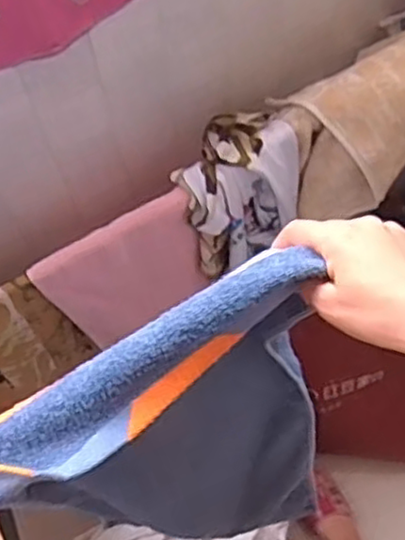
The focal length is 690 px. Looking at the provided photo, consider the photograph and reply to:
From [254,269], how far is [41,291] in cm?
38.1

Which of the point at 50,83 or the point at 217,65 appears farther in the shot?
the point at 217,65

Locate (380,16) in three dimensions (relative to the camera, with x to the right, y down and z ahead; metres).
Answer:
(0.222, -0.315, 0.885)

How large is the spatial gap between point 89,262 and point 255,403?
0.780 ft

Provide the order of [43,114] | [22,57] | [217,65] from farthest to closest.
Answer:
[217,65]
[43,114]
[22,57]

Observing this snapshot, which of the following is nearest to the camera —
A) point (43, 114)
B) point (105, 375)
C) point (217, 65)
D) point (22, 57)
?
point (105, 375)

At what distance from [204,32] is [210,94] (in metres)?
0.11

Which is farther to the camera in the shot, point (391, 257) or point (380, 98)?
point (380, 98)

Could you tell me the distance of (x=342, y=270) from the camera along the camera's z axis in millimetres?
435

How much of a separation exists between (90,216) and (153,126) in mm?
142

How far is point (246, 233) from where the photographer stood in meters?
0.85

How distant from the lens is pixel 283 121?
76.5 centimetres

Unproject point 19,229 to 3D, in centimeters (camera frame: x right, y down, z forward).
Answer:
(-22.2, -4.9, 84.1)

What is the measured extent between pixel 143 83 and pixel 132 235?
16.4cm

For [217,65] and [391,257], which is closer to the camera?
[391,257]

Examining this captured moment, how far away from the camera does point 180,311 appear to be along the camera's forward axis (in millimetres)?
428

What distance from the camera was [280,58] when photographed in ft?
2.77

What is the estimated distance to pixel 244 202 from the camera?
0.80m

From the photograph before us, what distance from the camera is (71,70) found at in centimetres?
67.6

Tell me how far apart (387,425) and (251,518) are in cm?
47.4

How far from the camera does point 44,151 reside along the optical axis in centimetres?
75.8

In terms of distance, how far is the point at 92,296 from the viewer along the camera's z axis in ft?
2.70

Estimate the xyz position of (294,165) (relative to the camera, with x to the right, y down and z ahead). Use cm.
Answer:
(10.3, -11.8, 79.2)
